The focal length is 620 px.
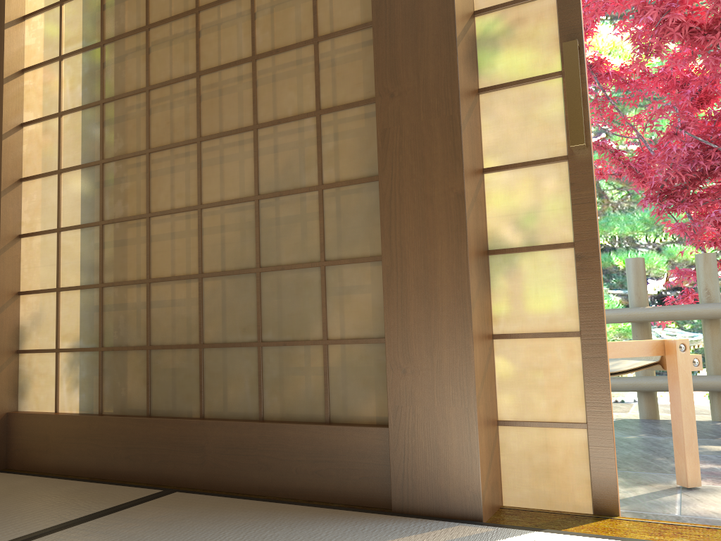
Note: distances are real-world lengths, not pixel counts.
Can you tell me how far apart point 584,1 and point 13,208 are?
3.45 m

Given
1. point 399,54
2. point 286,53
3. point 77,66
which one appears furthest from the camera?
point 77,66

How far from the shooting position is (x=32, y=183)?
8.91ft

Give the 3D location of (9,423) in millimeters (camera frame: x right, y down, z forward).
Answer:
(-1459, 634, 2596)

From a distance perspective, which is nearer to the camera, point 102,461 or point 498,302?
point 498,302

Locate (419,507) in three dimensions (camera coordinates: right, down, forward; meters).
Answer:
(0.16, 0.64, 1.70)

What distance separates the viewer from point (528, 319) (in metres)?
1.80

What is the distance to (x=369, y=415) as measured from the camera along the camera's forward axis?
6.21 ft

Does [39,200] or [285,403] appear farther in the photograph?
[39,200]

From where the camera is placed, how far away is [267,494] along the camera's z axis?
198cm

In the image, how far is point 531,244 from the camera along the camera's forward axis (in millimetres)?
1813

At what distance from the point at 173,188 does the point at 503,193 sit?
4.00 feet

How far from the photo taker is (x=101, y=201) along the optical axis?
250cm

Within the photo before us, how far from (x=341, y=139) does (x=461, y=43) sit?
473 mm

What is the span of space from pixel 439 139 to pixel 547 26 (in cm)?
49

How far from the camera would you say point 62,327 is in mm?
2559

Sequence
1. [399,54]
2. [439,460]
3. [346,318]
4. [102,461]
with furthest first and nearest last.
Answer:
[102,461]
[346,318]
[399,54]
[439,460]

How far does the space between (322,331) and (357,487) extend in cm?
48

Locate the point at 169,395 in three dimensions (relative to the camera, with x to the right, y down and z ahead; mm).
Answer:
(-694, 454, 2267)

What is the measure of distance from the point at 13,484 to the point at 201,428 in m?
0.75

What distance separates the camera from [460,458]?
1.66 m

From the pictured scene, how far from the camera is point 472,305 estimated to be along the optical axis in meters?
1.69

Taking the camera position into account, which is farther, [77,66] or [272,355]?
[77,66]
